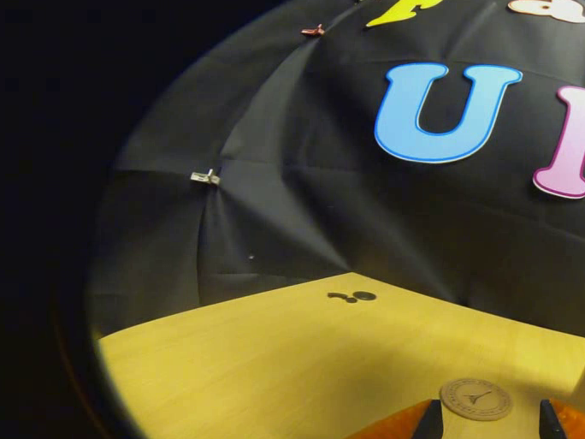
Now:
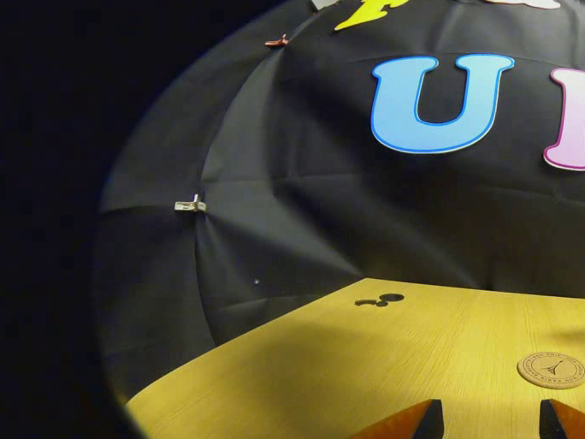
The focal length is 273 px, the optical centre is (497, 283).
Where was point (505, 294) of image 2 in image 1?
[474, 312]
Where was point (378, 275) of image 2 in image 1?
[364, 272]
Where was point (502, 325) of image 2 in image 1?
[450, 342]
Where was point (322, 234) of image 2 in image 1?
[317, 225]
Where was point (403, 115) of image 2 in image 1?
[404, 120]
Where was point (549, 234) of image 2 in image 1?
[527, 259]
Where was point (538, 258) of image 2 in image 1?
[513, 281]
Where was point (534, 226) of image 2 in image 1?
[513, 248]
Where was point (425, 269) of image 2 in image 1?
[404, 273]
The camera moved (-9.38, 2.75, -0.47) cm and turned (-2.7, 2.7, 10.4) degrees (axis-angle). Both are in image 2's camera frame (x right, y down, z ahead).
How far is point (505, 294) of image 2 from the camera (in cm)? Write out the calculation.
Match in image 1: (474, 312)
Lens distortion: small
Corrected for the turn = (474, 312) rotated by (2.7, -2.7, -10.4) degrees = (466, 304)
Parallax in x = 466 - 505 = -39 px
Pixels from centre = 466 - 497 = -31 px
Depth = (focal length * move right - pixels from centre * move ahead) / parallax = (273 * (-9.38) - (-31) * (-0.47)) / (-39) = (-2560.74 - 14.57) / (-39) = -2575.31 / (-39) = 66.0 cm
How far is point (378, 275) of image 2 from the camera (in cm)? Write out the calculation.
Match in image 1: (364, 272)
Lens distortion: too large to triangulate
Depth ~ 66.5 cm
